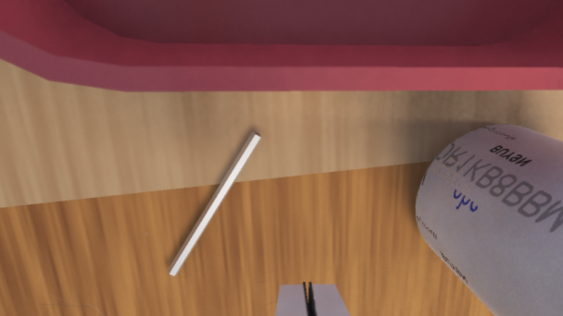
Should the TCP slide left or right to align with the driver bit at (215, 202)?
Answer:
left
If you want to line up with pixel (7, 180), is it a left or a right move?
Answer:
left
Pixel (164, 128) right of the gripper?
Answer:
no
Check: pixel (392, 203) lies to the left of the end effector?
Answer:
no
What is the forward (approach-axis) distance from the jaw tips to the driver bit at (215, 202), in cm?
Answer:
about 5.7 centimeters
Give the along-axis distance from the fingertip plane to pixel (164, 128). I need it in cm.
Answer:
about 6.2 centimeters
